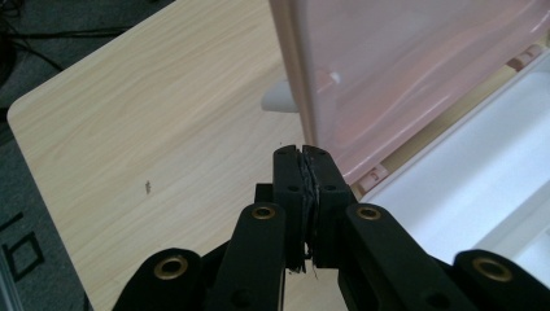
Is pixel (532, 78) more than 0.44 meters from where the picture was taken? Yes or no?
No.
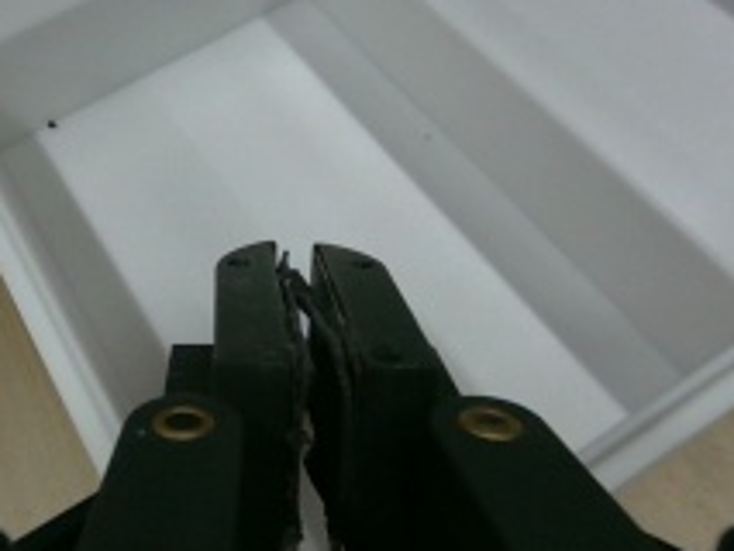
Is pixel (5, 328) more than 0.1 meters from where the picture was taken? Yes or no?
Yes.
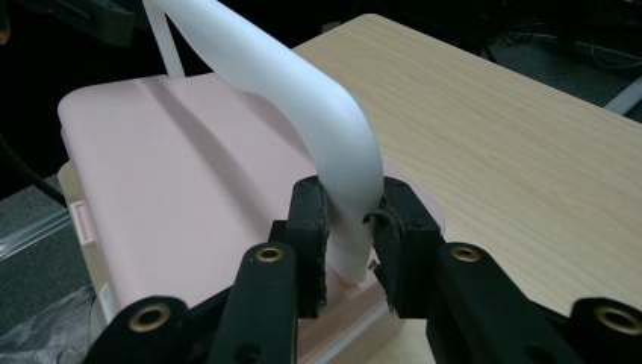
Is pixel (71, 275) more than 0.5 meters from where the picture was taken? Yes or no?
Yes.
